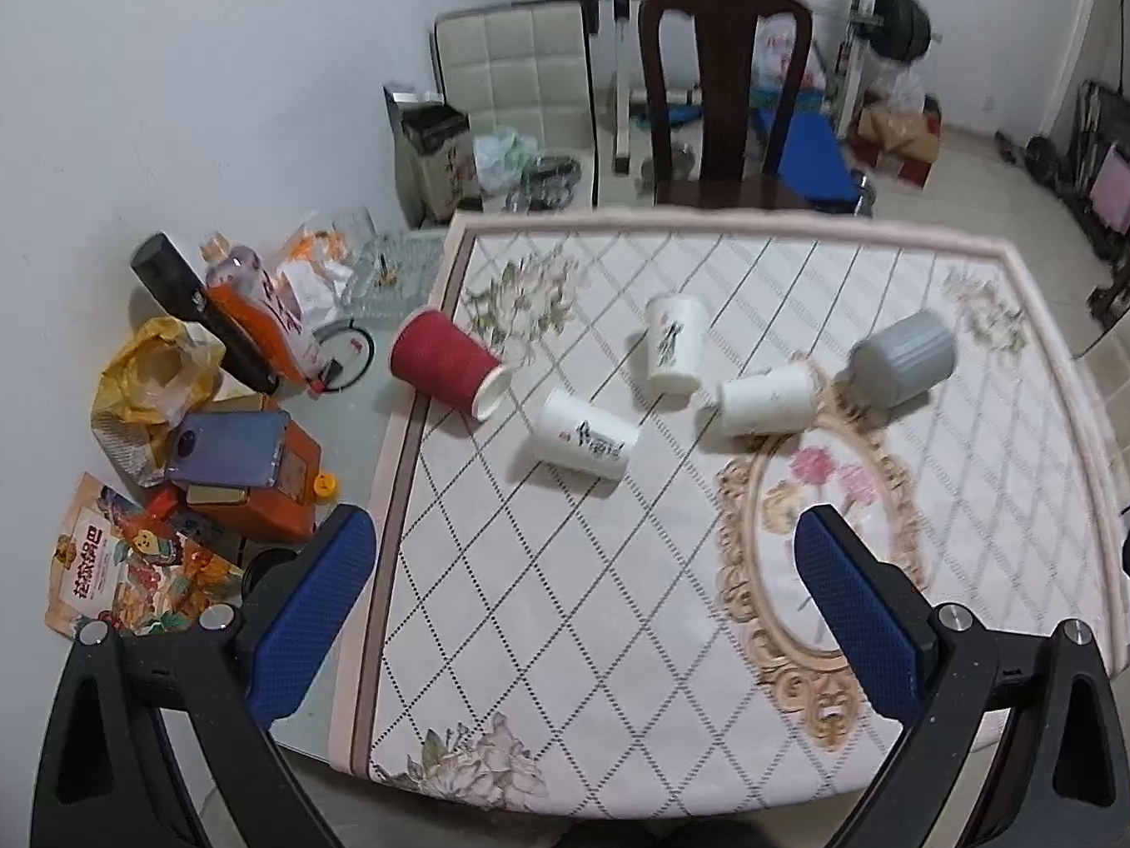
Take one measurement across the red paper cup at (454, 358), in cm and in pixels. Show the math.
Real size ≈ 6.9 cm
Opposite edges: (433, 396), (468, 336)
Size in the image = sqrt((468 - 433)^2 + (396 - 336)^2) = 69 px
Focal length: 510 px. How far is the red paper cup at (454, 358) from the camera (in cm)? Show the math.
Distance = focal length * real size / size in the image = 510 * 6.9 / 69 = 51.0 cm
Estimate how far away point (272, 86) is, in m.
0.573
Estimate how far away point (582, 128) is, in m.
1.267
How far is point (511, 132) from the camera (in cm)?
118.6
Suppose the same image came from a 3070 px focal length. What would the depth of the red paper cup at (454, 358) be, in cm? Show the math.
Distance = focal length * real size / size in the image = 3070 * 6.9 / 69 = 307.0 cm
